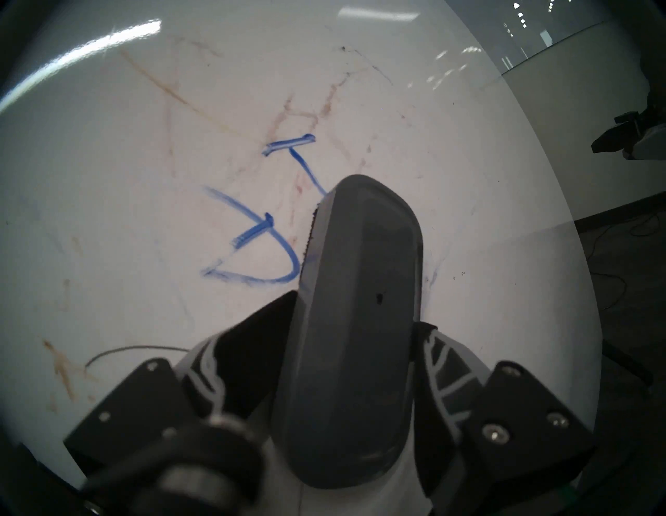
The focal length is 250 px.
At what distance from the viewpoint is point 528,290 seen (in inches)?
9.44

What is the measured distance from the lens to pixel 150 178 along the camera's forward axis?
85 millimetres

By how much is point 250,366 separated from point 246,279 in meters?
0.032

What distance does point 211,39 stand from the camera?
0.107 metres

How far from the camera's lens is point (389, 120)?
166 mm

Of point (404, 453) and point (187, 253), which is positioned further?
point (404, 453)

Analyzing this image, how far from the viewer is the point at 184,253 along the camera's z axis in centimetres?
8.7

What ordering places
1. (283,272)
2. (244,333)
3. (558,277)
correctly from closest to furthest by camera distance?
(244,333), (283,272), (558,277)

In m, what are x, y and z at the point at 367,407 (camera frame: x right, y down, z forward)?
(0.014, 0.057, 0.093)

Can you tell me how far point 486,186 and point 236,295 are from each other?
9.54 inches

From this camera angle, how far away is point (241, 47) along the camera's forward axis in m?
0.115

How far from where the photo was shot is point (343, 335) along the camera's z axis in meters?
0.094

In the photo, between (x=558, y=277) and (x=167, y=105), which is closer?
(x=167, y=105)

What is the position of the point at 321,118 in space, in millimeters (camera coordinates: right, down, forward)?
(-6, -78, 134)

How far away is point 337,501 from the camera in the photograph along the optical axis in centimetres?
9.5

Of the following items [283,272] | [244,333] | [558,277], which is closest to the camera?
[244,333]

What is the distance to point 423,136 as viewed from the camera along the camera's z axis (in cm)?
18.6

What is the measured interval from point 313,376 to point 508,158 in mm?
358

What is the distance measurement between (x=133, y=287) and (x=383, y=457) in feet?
0.368

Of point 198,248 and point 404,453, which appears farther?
point 404,453

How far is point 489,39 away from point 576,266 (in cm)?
166.2

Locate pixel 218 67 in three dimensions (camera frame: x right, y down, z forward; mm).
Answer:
(-55, -92, 106)

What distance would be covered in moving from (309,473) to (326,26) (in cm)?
25.3
